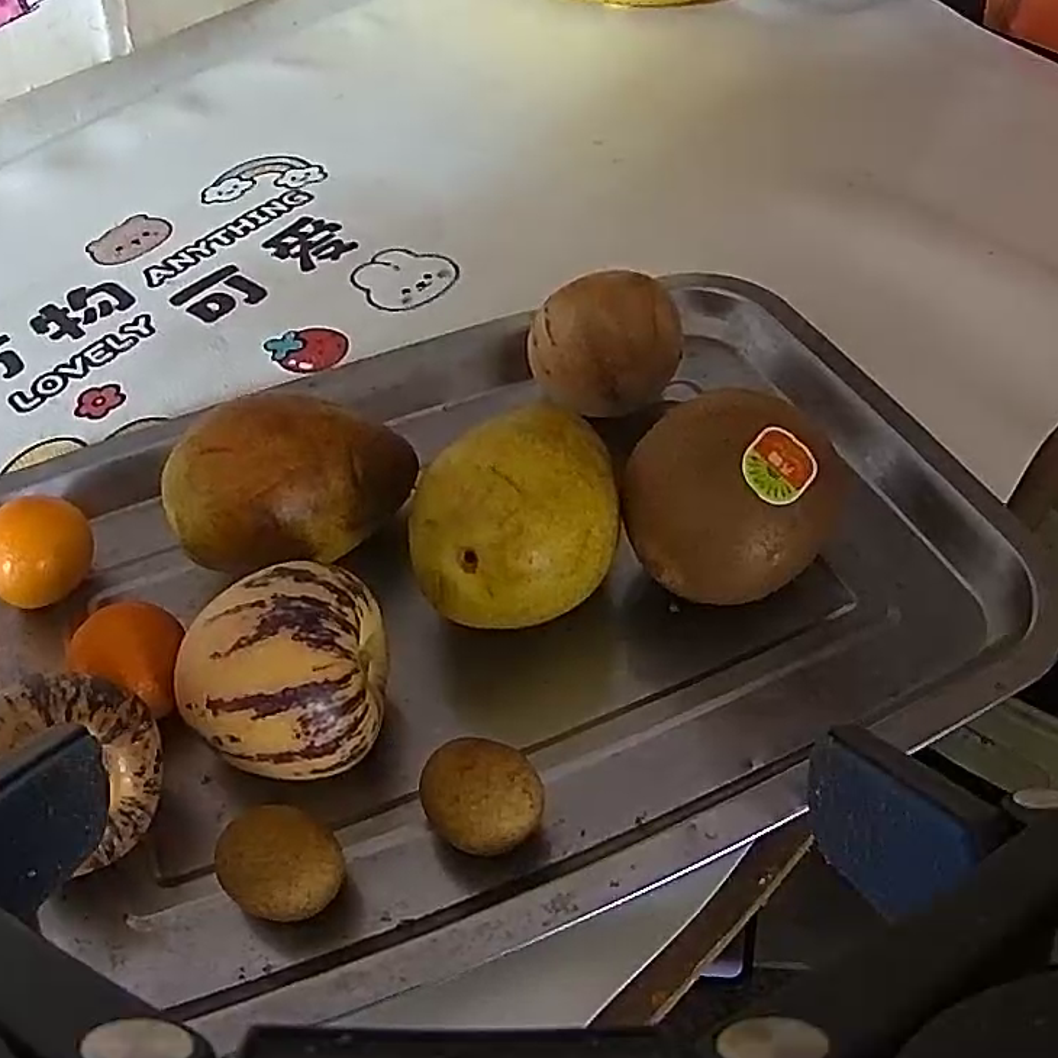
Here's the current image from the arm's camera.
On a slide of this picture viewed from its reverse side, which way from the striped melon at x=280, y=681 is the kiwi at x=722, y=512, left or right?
left
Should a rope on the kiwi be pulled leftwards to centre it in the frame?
yes
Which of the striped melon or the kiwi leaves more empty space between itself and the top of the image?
the striped melon
